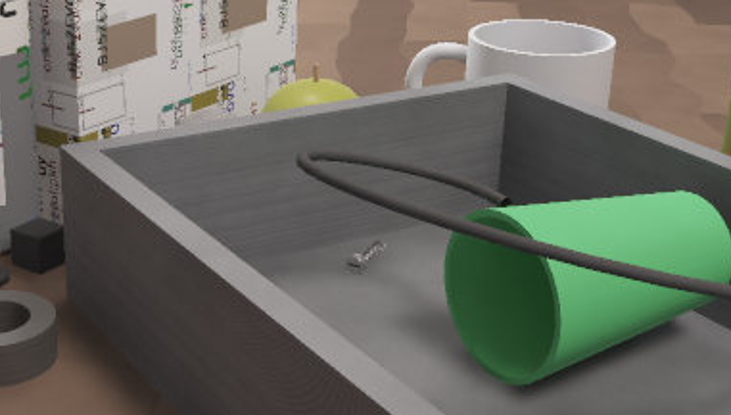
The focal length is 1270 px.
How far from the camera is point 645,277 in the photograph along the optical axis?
0.45m

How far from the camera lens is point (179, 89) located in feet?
2.28

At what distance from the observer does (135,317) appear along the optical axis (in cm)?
51.9

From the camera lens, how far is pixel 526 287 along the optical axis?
1.854 ft
